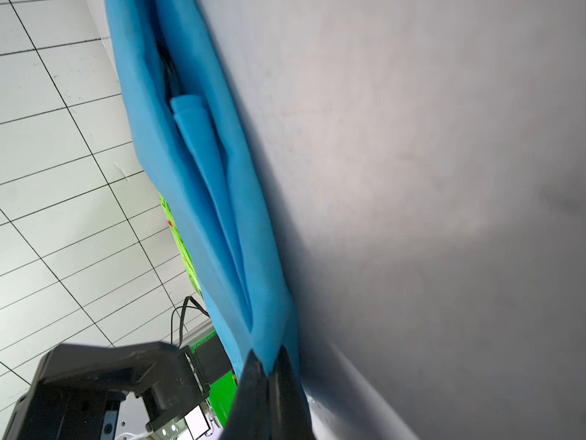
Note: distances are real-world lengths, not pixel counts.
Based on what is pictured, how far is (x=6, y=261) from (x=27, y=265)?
30mm

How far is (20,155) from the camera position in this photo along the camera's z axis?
1.233 ft

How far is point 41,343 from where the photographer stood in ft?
1.614

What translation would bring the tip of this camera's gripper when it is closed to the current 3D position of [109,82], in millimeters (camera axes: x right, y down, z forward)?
(-327, -285, 324)

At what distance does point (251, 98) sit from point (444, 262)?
0.171ft

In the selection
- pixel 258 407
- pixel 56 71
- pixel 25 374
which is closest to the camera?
pixel 258 407

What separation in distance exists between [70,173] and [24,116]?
10.2 centimetres

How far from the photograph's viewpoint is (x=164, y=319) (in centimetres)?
67.0

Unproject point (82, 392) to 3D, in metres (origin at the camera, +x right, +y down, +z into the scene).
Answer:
(-0.125, 0.096, 0.135)

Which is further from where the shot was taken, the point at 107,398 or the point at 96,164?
the point at 96,164

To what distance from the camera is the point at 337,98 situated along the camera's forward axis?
0.136 feet

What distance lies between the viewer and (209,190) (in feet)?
0.234

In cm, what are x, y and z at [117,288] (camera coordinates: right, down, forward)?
(-42.3, 15.3, 55.2)

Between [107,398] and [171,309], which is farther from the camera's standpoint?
[171,309]

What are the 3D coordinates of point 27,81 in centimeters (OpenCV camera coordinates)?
(-42.6, -20.7, 35.3)

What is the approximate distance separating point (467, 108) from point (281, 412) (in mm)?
71

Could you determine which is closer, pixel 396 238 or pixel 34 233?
pixel 396 238

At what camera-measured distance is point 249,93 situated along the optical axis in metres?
0.060

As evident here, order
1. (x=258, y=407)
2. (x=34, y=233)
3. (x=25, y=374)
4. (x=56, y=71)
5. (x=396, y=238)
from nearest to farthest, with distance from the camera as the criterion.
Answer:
(x=396, y=238), (x=258, y=407), (x=56, y=71), (x=34, y=233), (x=25, y=374)

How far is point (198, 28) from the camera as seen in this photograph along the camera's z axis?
6.3 cm

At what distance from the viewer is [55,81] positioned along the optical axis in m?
0.374

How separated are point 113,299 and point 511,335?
2.345 feet

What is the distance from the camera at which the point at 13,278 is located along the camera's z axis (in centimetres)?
42.4

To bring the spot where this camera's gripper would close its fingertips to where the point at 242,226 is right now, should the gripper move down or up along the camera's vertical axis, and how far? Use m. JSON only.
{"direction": "up", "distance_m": 0.049}

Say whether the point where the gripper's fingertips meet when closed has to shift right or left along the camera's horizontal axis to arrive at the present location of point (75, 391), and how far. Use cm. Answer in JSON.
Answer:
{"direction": "left", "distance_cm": 11.8}

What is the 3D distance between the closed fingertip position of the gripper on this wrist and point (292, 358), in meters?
0.008
